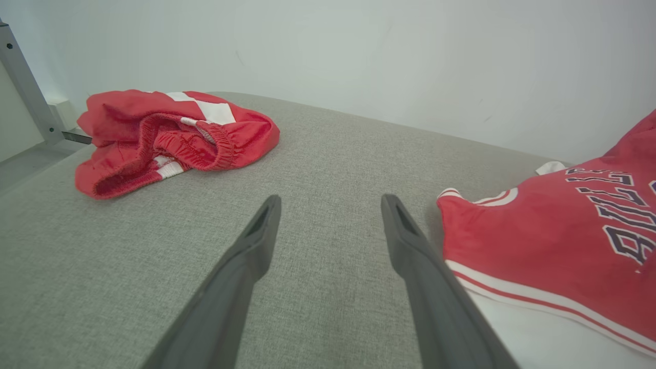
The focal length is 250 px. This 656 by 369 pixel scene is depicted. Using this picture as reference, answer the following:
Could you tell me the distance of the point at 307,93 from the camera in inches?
22.96

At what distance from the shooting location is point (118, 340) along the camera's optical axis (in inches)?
5.33

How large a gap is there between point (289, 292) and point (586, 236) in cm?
22.1

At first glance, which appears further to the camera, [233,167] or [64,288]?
[233,167]

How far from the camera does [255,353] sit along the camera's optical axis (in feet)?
0.46

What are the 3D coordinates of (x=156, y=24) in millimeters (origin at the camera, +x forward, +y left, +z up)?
(547, 398, 395)

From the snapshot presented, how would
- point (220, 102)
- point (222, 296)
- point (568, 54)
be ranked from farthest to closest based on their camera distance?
1. point (568, 54)
2. point (220, 102)
3. point (222, 296)

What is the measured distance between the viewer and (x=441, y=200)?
0.21 meters

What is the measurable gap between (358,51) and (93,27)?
2.151 ft

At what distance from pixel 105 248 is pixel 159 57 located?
619 mm

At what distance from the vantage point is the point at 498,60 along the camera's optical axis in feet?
1.59

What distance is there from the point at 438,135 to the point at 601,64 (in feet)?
1.32

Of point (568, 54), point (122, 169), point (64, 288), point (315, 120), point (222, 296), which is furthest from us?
point (568, 54)

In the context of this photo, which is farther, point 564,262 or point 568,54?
point 568,54

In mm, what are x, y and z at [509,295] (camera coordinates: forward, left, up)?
(166, -124, -69)

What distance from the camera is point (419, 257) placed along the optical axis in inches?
2.98

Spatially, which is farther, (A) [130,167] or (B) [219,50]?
(B) [219,50]

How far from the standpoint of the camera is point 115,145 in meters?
0.23

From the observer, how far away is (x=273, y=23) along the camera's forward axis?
0.51 meters

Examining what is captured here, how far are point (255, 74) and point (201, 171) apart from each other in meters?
0.43

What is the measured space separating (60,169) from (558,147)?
2.868 ft

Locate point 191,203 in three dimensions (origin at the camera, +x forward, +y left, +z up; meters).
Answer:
(0.210, 0.117, -0.007)

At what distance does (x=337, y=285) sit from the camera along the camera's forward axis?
6.78 inches
